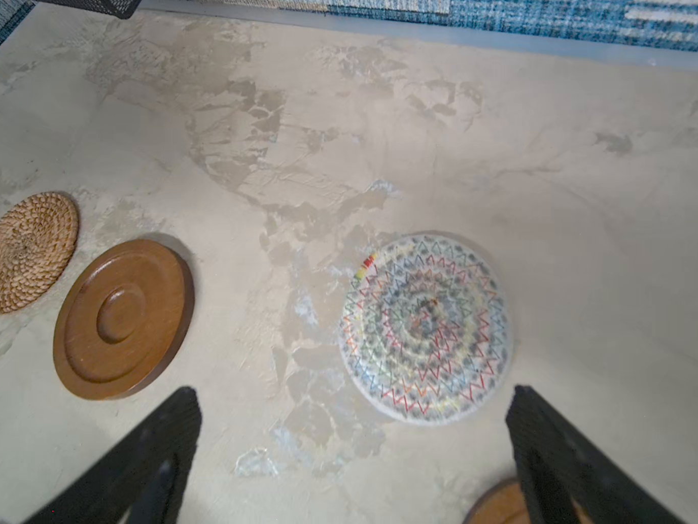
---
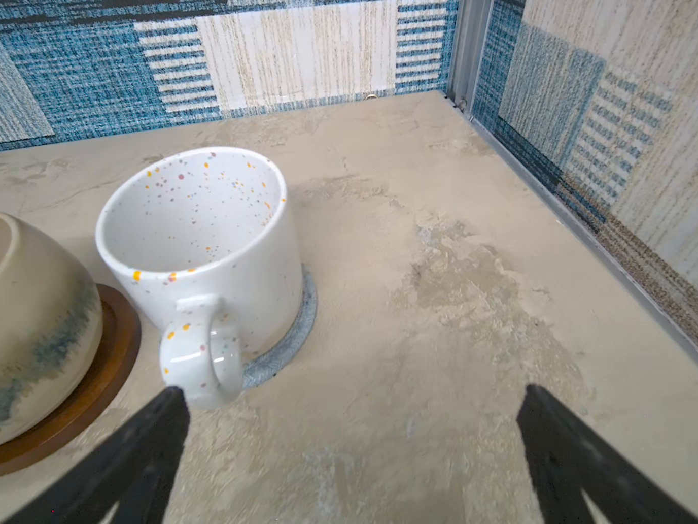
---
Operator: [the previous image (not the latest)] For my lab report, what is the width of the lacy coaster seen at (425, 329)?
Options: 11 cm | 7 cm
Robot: 11 cm
